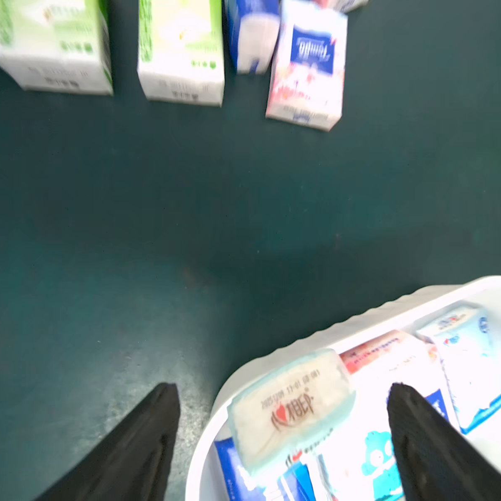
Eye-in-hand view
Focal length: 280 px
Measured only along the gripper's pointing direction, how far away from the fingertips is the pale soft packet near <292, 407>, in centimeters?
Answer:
Approximately 1.9 centimeters.
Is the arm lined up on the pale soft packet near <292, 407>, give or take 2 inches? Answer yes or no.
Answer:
Yes.
